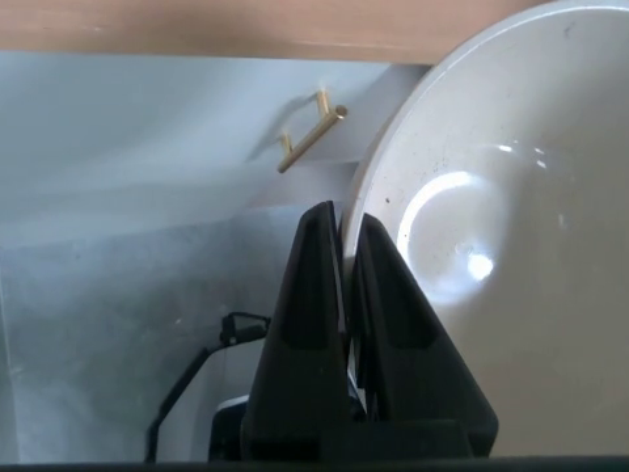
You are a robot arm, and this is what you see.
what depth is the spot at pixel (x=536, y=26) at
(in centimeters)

12.2 cm

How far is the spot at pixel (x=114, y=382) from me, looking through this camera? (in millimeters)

831 mm

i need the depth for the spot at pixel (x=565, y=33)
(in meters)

0.127 m

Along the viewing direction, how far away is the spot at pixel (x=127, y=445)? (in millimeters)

842 mm

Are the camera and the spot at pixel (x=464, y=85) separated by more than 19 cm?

no

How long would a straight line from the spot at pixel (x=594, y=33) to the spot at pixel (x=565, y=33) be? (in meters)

0.009 m

